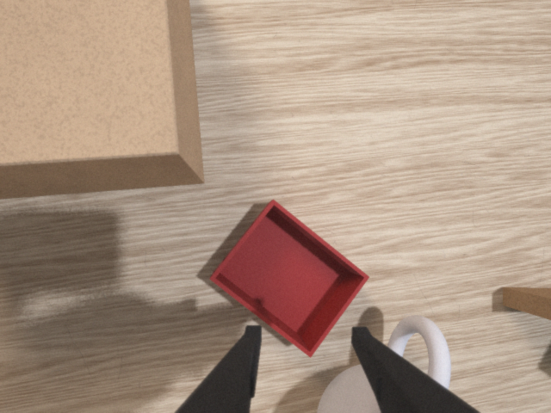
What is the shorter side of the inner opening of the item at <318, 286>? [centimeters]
roughly 5 centimeters

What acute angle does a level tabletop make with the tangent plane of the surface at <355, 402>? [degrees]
roughly 83 deg

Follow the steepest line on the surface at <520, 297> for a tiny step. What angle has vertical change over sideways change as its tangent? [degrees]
roughly 90 deg

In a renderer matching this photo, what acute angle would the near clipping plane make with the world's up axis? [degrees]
roughly 83 deg

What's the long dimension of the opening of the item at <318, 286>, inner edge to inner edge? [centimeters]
roughly 7 centimeters

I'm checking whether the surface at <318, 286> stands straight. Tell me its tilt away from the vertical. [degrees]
roughly 90 deg

